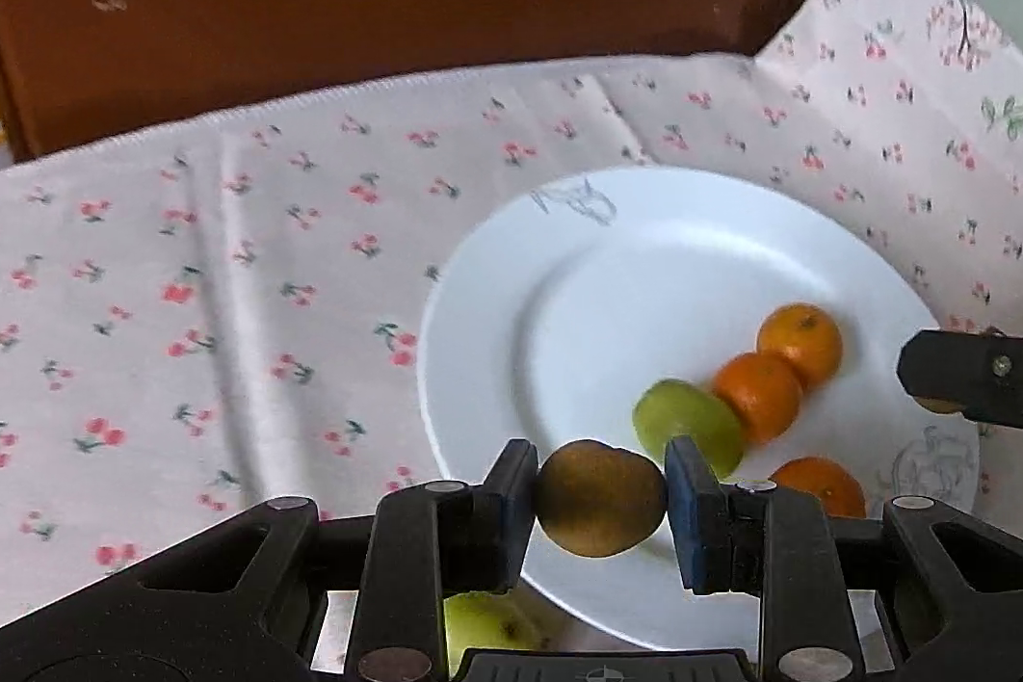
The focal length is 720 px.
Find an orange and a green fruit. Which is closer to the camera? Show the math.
Orange: pixel (800, 331), depth ≈ 24.4 cm
Green fruit: pixel (672, 406), depth ≈ 21.2 cm
Compare the depths: 21.2 < 24.4
Answer: green fruit
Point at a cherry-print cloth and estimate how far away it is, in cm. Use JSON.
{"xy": [105, 349], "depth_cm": 21.1}
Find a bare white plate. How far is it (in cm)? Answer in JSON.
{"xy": [608, 283], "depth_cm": 27.3}
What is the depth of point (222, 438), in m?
0.20
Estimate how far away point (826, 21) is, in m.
0.39
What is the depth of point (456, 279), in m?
0.25
